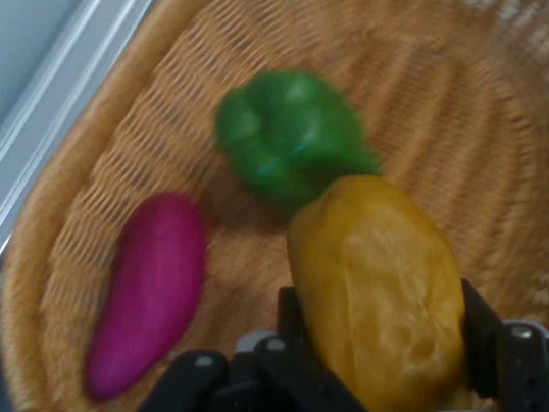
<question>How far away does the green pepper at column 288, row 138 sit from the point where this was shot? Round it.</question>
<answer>12 inches.</answer>
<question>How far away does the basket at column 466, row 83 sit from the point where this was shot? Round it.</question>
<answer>14 inches.</answer>
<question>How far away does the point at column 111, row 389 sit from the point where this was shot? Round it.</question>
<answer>11 inches.</answer>
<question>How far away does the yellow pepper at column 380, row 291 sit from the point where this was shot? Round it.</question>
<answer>6 inches.</answer>
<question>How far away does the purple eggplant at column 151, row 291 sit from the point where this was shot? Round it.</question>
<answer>12 inches.</answer>
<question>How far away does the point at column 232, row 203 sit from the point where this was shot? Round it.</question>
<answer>14 inches.</answer>
